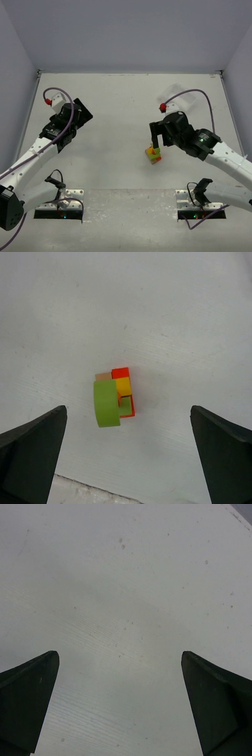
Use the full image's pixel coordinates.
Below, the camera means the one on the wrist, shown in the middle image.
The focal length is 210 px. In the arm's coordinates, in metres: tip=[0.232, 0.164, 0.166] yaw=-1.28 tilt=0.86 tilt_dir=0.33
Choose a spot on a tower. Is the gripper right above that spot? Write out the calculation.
Tower: pixel (113, 398)
Going straight down, the gripper lands at: (136, 390)
Offset right in the picture ~ -0.021 m
Offset up in the picture ~ -0.001 m
Picture right, in the arm's axes = (cos(yaw), sin(yaw)) = (cos(-1.28), sin(-1.28)) = (0.287, -0.958)
Picture up, in the arm's axes = (-sin(yaw), cos(yaw)) = (0.958, 0.287)
Move = offset right * picture right + offset up * picture up = -0.021 * (0.287, -0.958) + (-0.001) * (0.958, 0.287) = (-0.007, 0.020) m
Target = tip + move = (0.232, 0.164) + (-0.007, 0.020) = (0.225, 0.184) m
Length of the move = sqrt((-0.007)**2 + 0.020**2) = 0.021 m
Lined up (within 0.02 m)? 0.021 >= 0.02, so no
